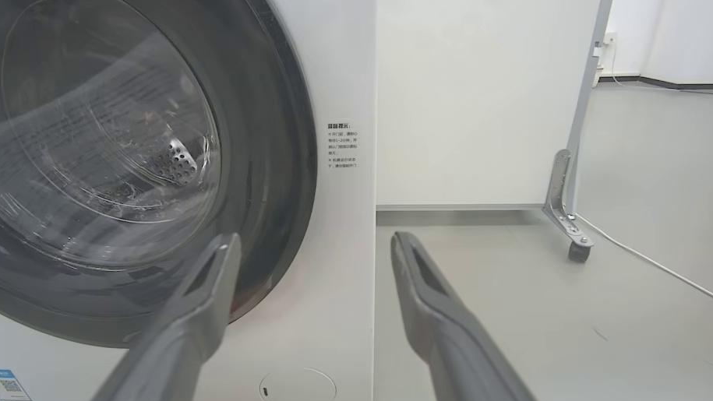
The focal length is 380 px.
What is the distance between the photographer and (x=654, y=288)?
0.920 m

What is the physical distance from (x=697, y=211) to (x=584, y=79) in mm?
684

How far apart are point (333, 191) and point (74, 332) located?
368 mm

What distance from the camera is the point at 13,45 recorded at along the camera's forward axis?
14.34 inches

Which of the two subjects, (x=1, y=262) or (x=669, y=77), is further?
(x=669, y=77)

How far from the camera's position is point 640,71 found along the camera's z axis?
11.026 ft

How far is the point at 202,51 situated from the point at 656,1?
3.968 metres

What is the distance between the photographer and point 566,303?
0.880 m

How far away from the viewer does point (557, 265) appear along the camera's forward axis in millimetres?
1021

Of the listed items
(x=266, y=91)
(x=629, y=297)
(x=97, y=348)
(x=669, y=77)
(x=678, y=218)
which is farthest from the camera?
(x=669, y=77)

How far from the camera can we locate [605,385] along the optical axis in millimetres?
670

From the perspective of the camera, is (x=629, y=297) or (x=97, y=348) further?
(x=629, y=297)

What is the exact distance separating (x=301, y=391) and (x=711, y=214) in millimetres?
1407

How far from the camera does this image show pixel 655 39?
3224 mm

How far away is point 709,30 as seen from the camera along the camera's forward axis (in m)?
2.888

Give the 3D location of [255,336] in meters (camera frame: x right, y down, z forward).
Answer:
(-0.140, 0.188, 0.504)

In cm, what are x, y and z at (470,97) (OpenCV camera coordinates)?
(28.4, -25.7, 101.4)

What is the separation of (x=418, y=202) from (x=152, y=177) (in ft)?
2.703

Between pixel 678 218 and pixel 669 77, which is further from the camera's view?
pixel 669 77

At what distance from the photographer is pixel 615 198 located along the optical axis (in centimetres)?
138.6

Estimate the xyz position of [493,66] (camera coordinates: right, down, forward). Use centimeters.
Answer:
(33.0, -32.3, 98.3)

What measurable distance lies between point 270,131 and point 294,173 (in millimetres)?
47

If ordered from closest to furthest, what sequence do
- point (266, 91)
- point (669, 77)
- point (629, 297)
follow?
point (266, 91)
point (629, 297)
point (669, 77)
